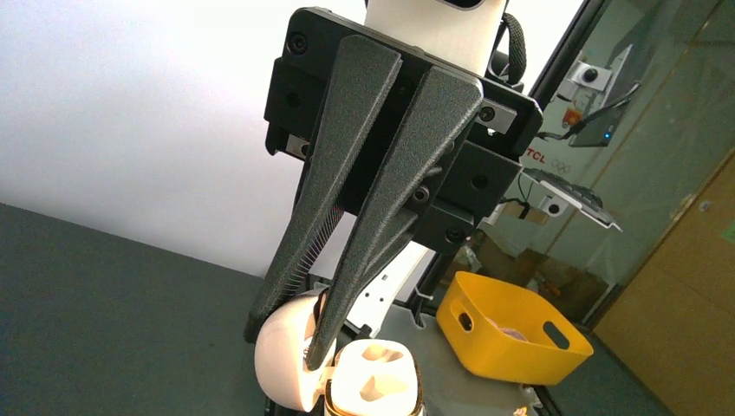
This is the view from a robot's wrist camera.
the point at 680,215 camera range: 303.7 cm
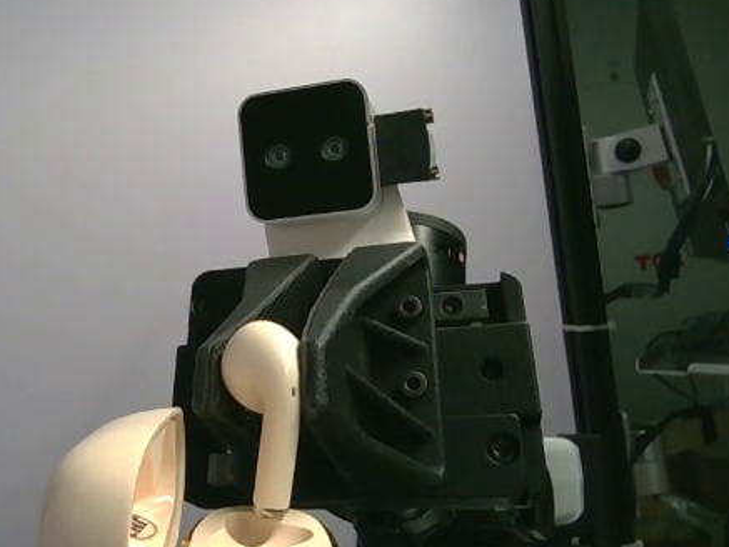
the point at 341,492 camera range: 18.0 cm
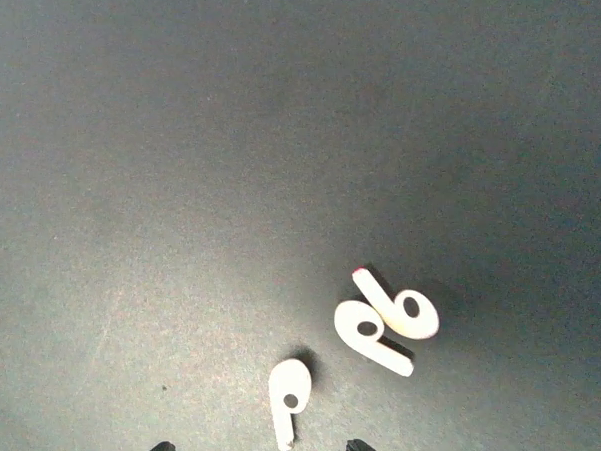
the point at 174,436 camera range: 17.5 cm
